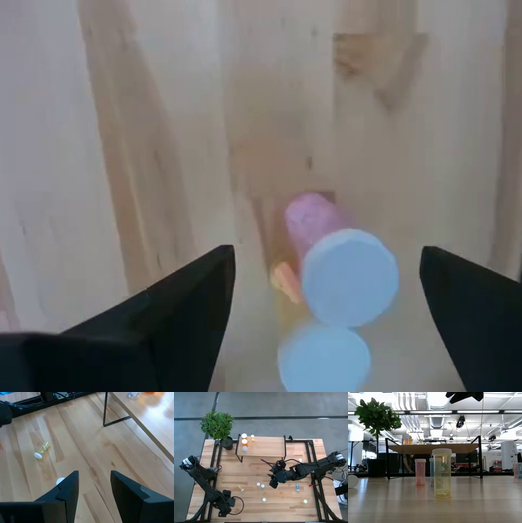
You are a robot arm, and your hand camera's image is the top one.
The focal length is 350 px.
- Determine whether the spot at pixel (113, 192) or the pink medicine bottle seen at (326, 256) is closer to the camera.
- The pink medicine bottle seen at (326, 256).
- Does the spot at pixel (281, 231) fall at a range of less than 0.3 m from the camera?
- Yep.
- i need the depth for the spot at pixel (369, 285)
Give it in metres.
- 0.089 m.
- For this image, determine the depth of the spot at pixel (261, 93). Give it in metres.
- 0.134 m.
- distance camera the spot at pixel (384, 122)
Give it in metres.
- 0.139 m.
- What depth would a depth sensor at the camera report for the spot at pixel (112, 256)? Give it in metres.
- 0.146 m.
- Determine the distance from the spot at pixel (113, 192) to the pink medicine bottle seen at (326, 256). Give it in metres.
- 0.090 m.
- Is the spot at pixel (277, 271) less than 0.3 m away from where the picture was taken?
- Yep.
